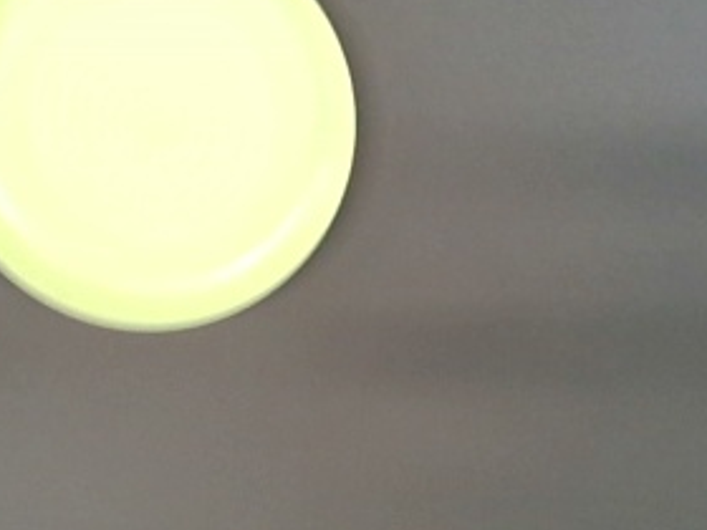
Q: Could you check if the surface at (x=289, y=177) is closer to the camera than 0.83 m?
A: Yes
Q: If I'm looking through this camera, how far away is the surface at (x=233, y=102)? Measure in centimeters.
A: 43.8 cm.
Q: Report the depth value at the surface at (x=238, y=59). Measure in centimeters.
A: It's 43.3 cm away.
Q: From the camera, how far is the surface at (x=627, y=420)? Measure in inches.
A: Somewhere near 19.8 in.
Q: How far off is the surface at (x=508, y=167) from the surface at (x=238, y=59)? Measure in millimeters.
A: Approximately 134 mm.
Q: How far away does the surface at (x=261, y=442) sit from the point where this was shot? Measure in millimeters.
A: I'd say 487 mm.
